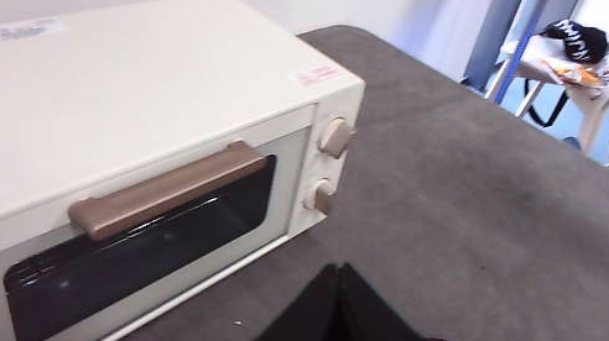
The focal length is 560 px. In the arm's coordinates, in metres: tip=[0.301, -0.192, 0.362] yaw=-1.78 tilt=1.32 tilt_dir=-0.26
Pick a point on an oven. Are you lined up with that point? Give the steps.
Oven: at (131, 120)
Spot straight below the gripper: below the picture
Offset right in the picture ≈ -0.123 m
Offset up in the picture ≈ 0.258 m
Picture right, in the arm's axes = (cos(yaw), sin(yaw)) = (cos(-1.78), sin(-1.78)) = (-0.208, -0.978)
Picture up, in the arm's axes = (-sin(yaw), cos(yaw)) = (0.978, -0.208)
Move = offset right × picture right + offset up × picture up = -0.123 × (-0.208, -0.978) + 0.258 × (0.978, -0.208) = (0.278, 0.067) m
New position = tip + move = (0.301, -0.192) + (0.278, 0.067) = (0.579, -0.125) m
Length of the move = √(0.278² + 0.067²) = 0.286 m
Lined up (within 0.02 m)? 0.286 ≥ 0.02, so no
